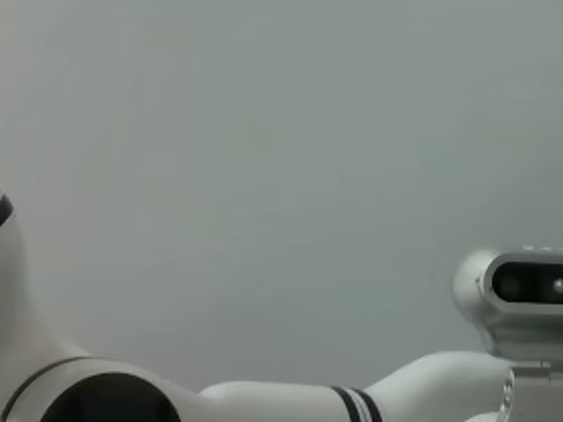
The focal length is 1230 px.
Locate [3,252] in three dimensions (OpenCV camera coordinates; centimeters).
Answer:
(-10.8, 1.6, 50.2)

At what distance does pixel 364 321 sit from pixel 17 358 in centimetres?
27.2

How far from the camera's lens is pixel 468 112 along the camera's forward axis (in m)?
0.725

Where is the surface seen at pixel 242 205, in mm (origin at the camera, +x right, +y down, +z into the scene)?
(-23, -3, 753)

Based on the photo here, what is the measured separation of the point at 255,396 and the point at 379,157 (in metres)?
0.240

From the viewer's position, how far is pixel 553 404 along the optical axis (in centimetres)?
54.4

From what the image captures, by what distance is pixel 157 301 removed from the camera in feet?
2.498

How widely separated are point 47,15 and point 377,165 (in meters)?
0.231

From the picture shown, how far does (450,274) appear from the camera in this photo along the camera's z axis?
0.722 metres

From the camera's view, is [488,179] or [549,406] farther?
[488,179]

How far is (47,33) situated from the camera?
791 mm

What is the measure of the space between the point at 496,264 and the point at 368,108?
238mm

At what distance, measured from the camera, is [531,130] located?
28.16 inches

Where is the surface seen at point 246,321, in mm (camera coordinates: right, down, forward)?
(-20, 66, 748)

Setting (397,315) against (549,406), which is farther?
(397,315)

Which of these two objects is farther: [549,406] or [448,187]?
[448,187]

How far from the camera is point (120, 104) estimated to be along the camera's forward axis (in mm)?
776

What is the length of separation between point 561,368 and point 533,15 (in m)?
0.253

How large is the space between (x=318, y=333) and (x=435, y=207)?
0.103 meters

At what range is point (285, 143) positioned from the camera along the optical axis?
0.750 meters

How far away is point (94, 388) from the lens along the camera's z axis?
0.495 metres
